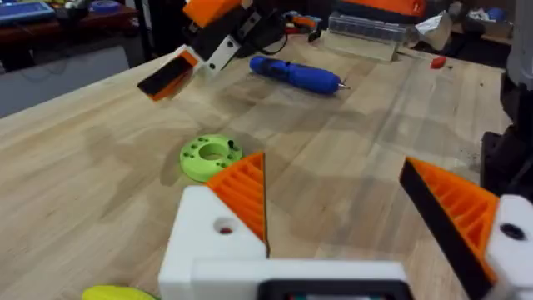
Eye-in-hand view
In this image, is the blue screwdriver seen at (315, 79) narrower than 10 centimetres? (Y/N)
Y

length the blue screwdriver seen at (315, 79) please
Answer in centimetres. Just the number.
22.2

